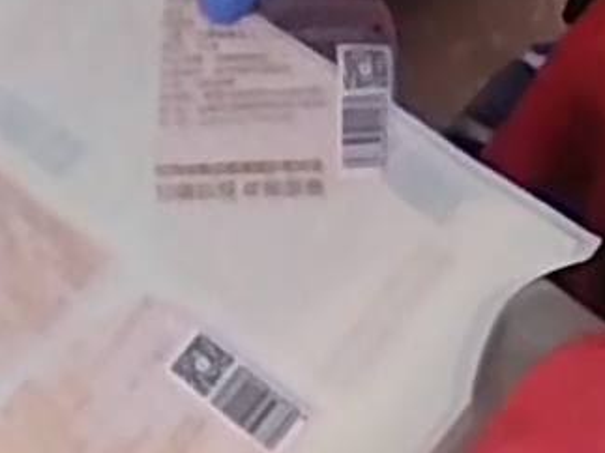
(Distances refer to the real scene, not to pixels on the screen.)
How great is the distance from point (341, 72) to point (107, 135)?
7.0cm

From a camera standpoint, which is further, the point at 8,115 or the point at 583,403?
the point at 8,115

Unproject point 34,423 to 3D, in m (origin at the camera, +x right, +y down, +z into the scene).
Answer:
(-0.072, 0.053, 0.372)

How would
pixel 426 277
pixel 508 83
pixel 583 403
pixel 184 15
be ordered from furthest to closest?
1. pixel 508 83
2. pixel 184 15
3. pixel 426 277
4. pixel 583 403

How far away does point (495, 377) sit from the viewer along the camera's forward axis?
360mm

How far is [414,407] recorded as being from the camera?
353 mm

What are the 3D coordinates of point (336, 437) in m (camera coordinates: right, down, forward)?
(0.009, 0.056, 0.355)

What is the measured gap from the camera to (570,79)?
51.3 centimetres

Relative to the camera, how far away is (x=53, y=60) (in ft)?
1.32

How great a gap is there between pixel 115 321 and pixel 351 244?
68mm

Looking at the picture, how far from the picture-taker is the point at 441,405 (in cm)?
35.0

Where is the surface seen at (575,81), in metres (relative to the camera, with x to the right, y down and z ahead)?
(0.104, -0.055, 0.506)

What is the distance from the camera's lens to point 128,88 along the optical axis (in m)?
0.40

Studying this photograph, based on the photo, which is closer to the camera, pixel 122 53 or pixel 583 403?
pixel 583 403

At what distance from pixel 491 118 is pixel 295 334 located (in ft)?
1.01

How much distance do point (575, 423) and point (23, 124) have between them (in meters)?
0.18

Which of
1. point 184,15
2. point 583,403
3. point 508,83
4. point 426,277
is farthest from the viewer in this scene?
point 508,83

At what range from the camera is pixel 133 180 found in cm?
38.9

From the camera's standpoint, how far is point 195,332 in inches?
14.67

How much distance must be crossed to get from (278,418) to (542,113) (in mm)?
212

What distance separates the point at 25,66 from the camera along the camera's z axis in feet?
1.33

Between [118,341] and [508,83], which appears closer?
[118,341]

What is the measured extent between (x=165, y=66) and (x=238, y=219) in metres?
0.05
